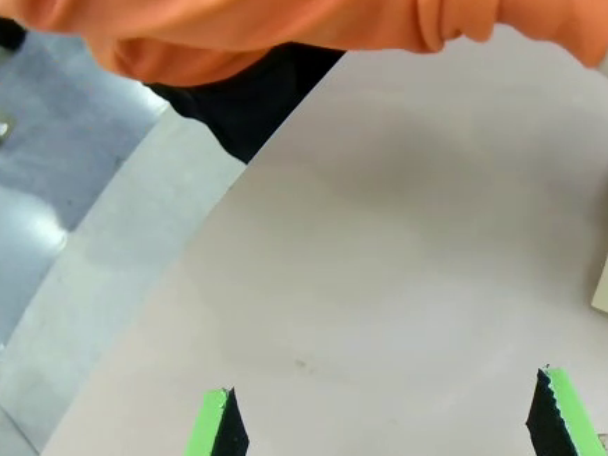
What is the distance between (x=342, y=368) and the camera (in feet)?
1.321

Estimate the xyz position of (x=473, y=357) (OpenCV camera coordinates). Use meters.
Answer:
(0.133, 0.102, 0.373)

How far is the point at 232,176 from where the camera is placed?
65.45 inches

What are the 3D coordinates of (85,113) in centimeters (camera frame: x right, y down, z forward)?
(-97.8, -51.7, 208.8)

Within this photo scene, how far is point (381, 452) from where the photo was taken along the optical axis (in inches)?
14.44

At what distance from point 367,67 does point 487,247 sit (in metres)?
0.233

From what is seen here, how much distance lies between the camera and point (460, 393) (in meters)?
0.365

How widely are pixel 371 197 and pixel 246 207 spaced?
0.403ft

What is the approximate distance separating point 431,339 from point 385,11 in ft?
0.858

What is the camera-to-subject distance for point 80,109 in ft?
6.942

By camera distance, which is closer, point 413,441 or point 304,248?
point 413,441

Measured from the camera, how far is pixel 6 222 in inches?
79.34

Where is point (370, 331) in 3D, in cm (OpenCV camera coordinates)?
(5.4, 8.5, 40.7)

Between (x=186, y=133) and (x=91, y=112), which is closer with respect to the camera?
(x=186, y=133)

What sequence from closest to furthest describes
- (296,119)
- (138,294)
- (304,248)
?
(304,248), (296,119), (138,294)

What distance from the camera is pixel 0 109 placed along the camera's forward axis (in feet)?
7.865

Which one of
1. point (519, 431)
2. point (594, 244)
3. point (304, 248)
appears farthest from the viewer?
point (304, 248)

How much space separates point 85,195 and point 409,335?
1.781 metres

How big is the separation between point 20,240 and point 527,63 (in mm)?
2072

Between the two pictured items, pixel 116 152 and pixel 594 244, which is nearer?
pixel 594 244

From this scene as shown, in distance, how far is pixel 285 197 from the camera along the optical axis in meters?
0.481

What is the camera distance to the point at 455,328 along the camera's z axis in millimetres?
386

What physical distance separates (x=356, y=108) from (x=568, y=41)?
299 millimetres
